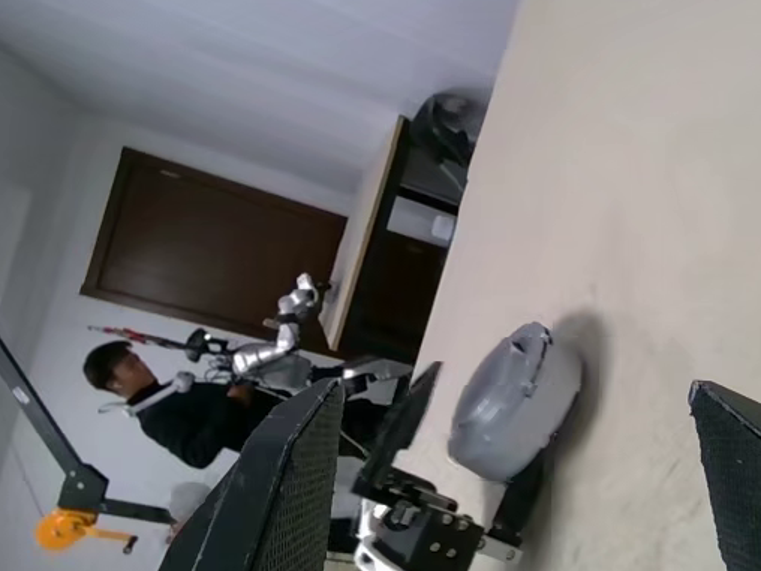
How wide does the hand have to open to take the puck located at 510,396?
~8.7 centimeters

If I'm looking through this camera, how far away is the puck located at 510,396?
~32.0 centimeters

